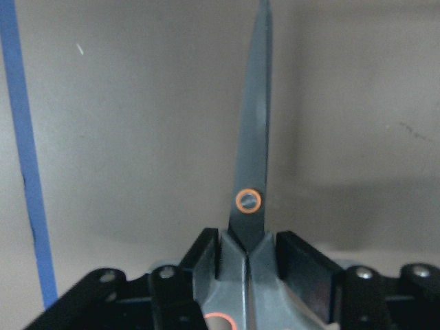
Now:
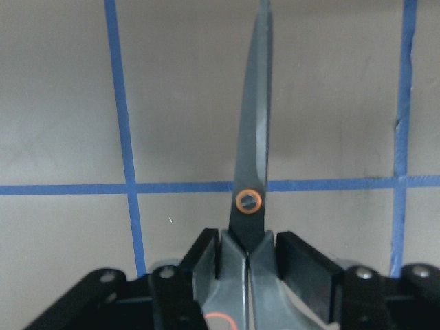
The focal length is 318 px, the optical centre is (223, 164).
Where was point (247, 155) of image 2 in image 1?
moved
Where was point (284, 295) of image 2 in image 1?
moved
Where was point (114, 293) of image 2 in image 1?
on the gripper
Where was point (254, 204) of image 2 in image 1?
moved
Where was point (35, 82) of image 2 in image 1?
out of view
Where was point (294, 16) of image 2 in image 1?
out of view
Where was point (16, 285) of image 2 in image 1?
out of view
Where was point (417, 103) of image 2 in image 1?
out of view
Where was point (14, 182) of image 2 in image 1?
out of view
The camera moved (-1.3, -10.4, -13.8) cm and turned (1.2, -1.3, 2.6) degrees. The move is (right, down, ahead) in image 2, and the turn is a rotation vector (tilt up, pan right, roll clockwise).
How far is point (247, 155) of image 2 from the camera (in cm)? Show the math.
Match in image 1: it moved, so can't triangulate
Estimated depth ≈ 14.0 cm
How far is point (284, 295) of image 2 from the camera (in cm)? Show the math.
Match in image 1: it moved, so can't triangulate
Estimated depth ≈ 12.2 cm
